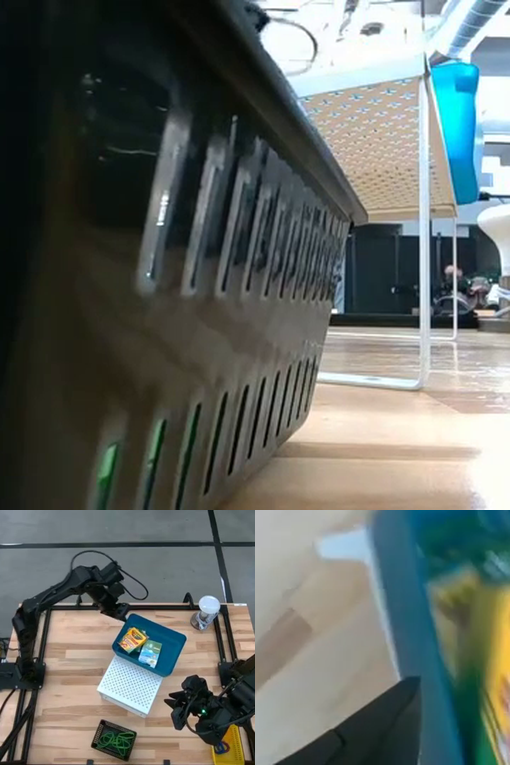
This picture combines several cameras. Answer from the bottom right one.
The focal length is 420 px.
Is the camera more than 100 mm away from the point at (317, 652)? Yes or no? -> yes
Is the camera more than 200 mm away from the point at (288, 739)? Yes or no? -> yes
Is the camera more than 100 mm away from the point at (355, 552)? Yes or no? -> yes
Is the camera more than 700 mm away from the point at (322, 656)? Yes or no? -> no
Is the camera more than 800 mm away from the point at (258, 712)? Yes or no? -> no
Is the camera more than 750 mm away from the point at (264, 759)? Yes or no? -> no
